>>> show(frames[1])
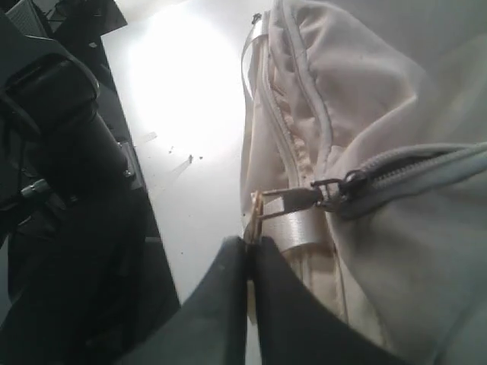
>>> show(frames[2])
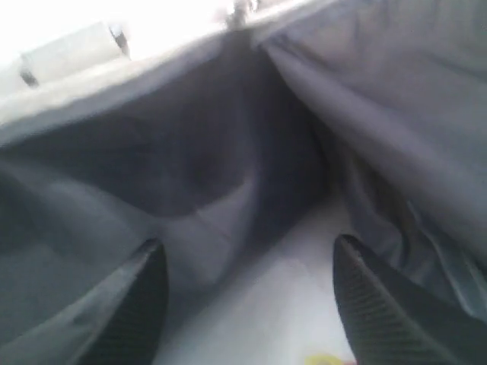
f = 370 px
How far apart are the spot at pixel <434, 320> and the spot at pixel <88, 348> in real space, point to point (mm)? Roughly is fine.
~63 mm.
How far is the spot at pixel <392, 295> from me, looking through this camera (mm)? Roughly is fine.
~81 mm.
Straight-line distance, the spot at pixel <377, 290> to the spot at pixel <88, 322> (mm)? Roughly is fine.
~62 mm.
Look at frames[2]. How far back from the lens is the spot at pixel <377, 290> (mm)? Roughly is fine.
~85 mm.
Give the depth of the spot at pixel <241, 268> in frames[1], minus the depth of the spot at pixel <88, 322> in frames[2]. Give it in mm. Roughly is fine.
23 mm.
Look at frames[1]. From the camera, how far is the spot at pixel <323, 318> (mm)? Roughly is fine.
~74 mm.
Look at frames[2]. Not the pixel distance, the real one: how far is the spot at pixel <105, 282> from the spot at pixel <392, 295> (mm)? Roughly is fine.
~66 mm.
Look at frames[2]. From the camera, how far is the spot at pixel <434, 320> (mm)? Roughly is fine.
~71 mm.
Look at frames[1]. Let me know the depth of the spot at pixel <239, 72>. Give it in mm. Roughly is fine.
~685 mm.
